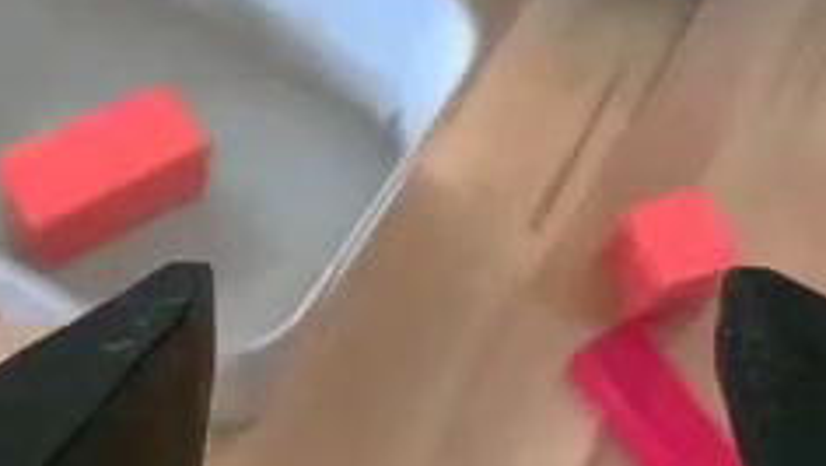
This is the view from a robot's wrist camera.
Assuming the orange-red block at pixel (110, 169) stays put, should the orange-red cube at pixel (670, 254) be carried down or up in the picture to reach it?
up
Is the orange-red block at pixel (110, 169) narrower than a width of 2.4 centimetres? Answer yes or no.
no
The orange-red block at pixel (110, 169) stays put; if you carried the orange-red cube at pixel (670, 254) there, would you move it right or left across the image?
left
Is the orange-red cube at pixel (670, 254) less broad than 1.7 centimetres? Answer yes or no.
no
